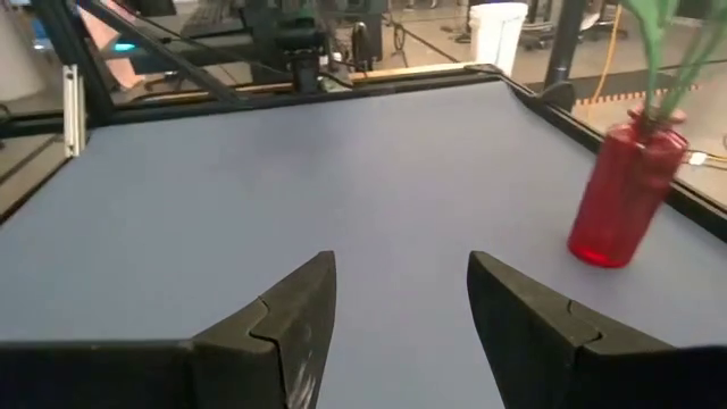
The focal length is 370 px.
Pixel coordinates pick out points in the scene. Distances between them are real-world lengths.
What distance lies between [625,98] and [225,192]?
3.276 m

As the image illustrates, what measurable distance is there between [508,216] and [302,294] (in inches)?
13.70

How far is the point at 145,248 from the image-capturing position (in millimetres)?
371

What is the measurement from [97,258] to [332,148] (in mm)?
310

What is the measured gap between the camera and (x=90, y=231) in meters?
0.398

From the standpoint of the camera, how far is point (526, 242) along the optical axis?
0.350 m

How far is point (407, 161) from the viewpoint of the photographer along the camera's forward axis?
49.1 centimetres

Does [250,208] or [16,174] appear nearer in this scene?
[250,208]

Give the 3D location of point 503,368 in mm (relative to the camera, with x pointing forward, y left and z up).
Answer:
(82, -31, -36)

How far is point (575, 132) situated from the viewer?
1.700 ft

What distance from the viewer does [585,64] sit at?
3579 mm

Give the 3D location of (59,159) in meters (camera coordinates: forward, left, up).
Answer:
(0.549, 0.467, 0.071)

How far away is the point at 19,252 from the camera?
0.375 metres

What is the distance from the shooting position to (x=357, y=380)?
0.248 m

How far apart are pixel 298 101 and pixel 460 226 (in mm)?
436

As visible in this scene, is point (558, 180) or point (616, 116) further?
point (616, 116)

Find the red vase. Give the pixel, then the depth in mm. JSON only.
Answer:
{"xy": [625, 195], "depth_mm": 276}

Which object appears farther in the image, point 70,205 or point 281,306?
point 70,205
